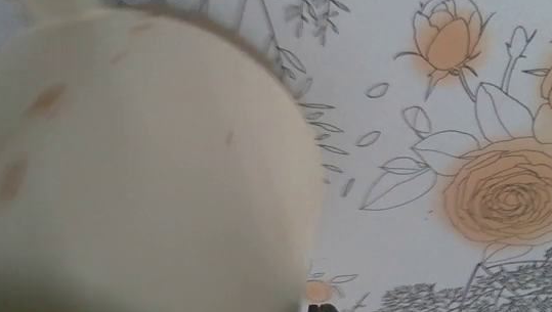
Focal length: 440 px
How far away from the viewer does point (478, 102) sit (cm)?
Around 12 centimeters
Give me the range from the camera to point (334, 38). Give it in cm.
Around 12 centimeters
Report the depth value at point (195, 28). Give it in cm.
Around 12 centimeters
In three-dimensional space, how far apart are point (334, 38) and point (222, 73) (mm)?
Around 31 millimeters
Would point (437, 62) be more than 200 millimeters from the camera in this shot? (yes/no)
No
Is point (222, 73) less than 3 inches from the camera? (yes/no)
No
